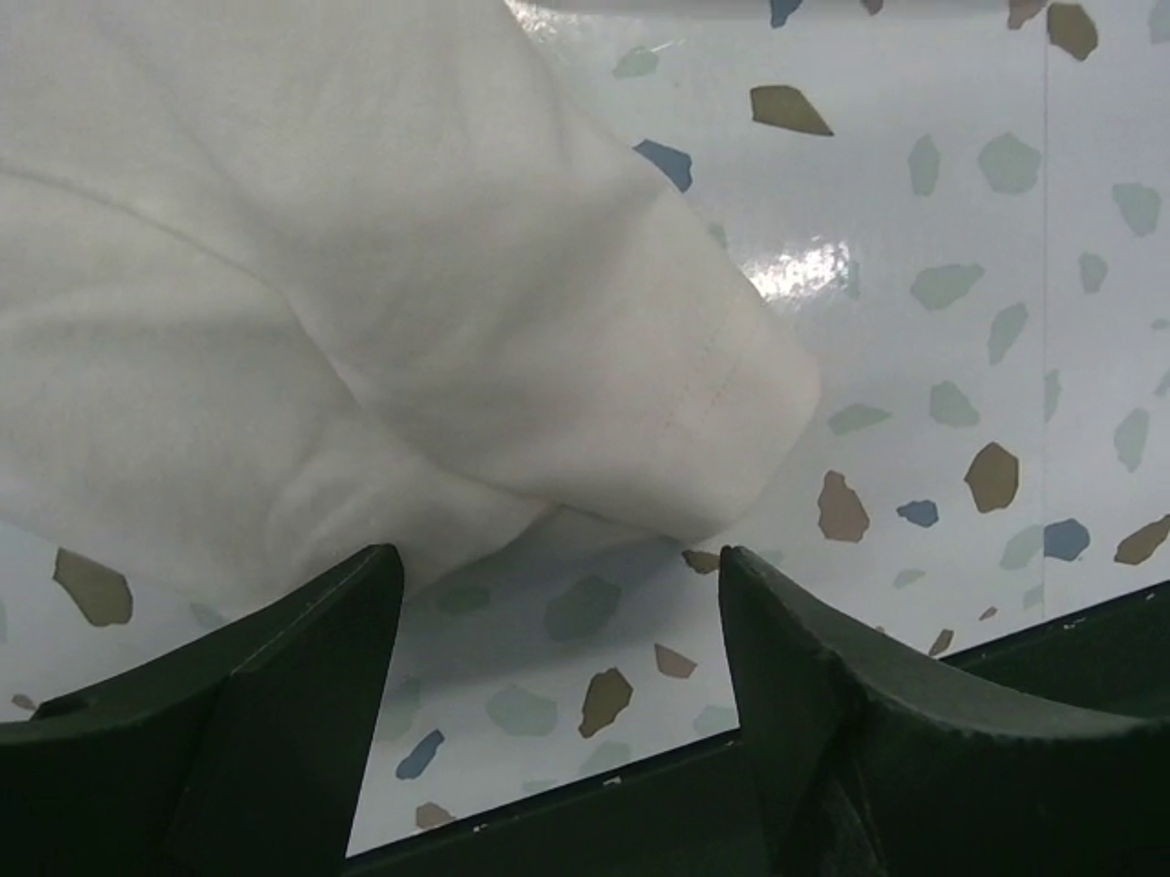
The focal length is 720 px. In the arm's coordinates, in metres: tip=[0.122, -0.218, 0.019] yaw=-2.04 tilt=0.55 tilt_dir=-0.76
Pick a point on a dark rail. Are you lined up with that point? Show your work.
Dark rail: at (604, 824)
Spot straight below the gripper: (551, 541)
Offset right in the picture ≈ 0.013 m
Offset up in the picture ≈ -0.083 m
Picture right, in the arm's axes = (cos(yaw), sin(yaw)) = (cos(-2.04), sin(-2.04)) = (-0.452, -0.892)
Picture up, in the arm's axes = (-sin(yaw), cos(yaw)) = (0.892, -0.452)
Move = offset right × picture right + offset up × picture up = 0.013 × (-0.452, -0.892) + (-0.083) × (0.892, -0.452) = (-0.080, 0.026) m
Goal = tip + move = (0.122, -0.218) + (-0.080, 0.026) = (0.042, -0.192) m
Distance to move = √((-0.080)² + 0.026²) = 0.084 m
Lined up (within 0.02 m)? 0.084 ≥ 0.02, so no
